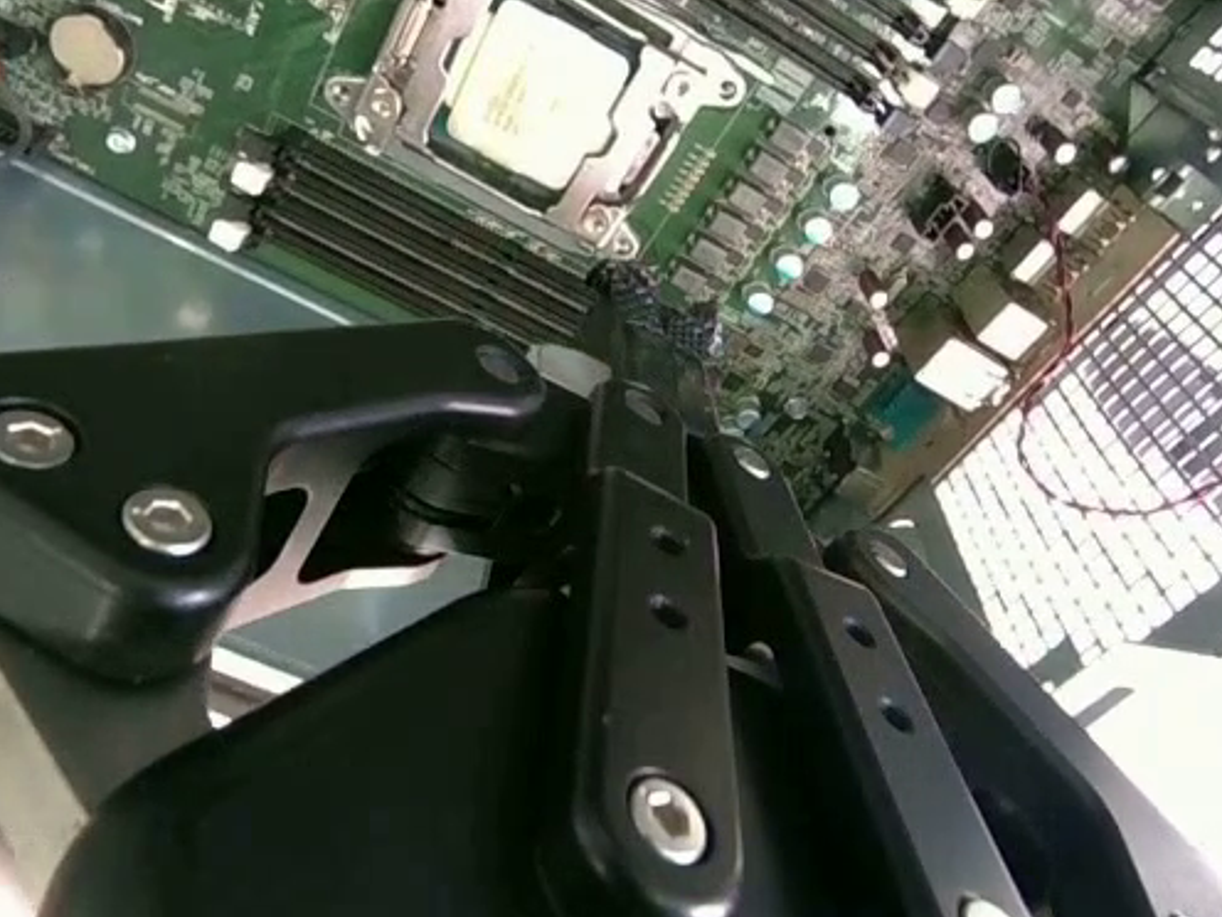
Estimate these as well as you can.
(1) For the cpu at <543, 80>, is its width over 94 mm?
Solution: no
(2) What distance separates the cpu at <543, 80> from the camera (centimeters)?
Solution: 26.5
